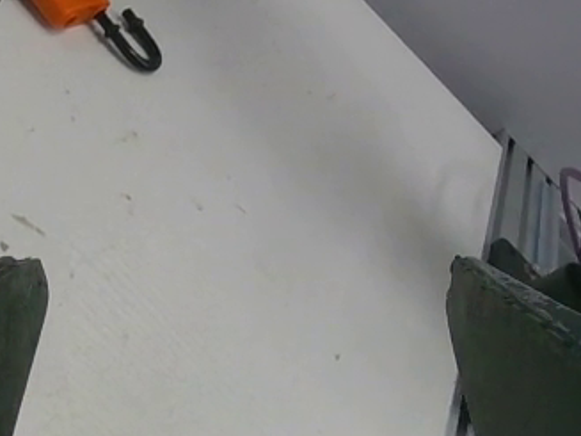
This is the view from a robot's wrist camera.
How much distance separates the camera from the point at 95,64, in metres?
0.362
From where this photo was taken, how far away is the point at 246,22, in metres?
0.496
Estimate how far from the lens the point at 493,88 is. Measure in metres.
0.734
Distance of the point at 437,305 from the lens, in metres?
0.465
